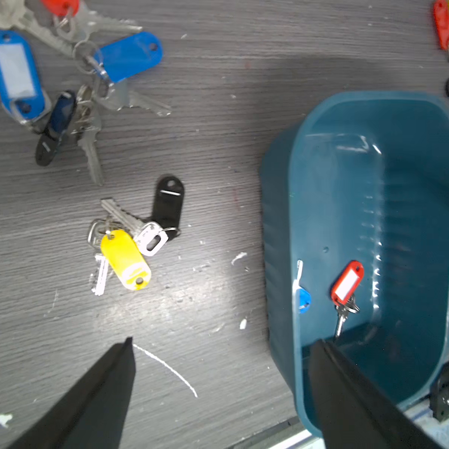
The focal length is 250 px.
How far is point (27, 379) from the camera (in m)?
0.181
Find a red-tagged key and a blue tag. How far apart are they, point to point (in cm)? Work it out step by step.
Red-tagged key: pixel (349, 279), depth ≈ 25.8 cm
Blue tag: pixel (134, 53), depth ≈ 17.4 cm
Gap across the image ≈ 25.6 cm
Depth gap = 25.8 − 17.4 = 8.4 cm
Distance = √(gap across the image² + depth gap²) = √(25.6² + 8.4²) = 26.9 cm
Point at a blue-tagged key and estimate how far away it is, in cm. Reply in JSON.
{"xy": [10, 52], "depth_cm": 15.2}
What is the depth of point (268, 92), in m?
0.214
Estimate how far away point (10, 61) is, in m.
0.152
